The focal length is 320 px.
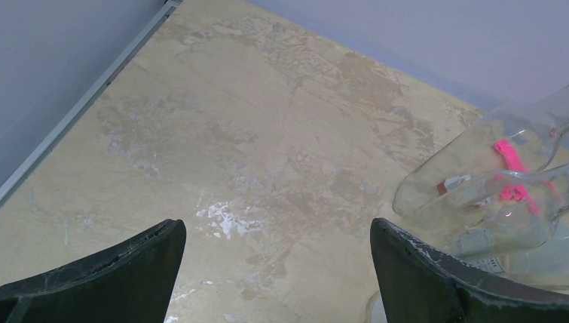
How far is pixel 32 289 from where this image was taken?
0.234 ft

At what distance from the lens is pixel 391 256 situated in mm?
114

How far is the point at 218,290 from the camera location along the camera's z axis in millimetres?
349

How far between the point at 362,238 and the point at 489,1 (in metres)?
0.34

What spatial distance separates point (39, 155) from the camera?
1.287 feet

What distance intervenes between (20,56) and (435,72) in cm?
55.5

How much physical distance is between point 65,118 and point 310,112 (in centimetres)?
32.1

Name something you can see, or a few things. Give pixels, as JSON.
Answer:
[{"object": "clear bottles", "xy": [497, 187]}]

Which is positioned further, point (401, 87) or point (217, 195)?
point (401, 87)

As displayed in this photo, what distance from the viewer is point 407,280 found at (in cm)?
9.9

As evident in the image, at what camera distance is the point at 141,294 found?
10.4 centimetres

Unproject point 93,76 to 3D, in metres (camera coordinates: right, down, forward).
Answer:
(-0.263, -0.116, 0.453)

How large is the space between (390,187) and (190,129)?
27.9 cm

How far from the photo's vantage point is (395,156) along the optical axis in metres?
0.46

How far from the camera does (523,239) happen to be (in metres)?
0.24

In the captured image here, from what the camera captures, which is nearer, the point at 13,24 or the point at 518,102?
the point at 13,24

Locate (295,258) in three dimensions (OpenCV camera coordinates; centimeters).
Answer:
(1.2, 11.4, 37.7)

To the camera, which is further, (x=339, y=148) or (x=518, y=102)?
(x=518, y=102)
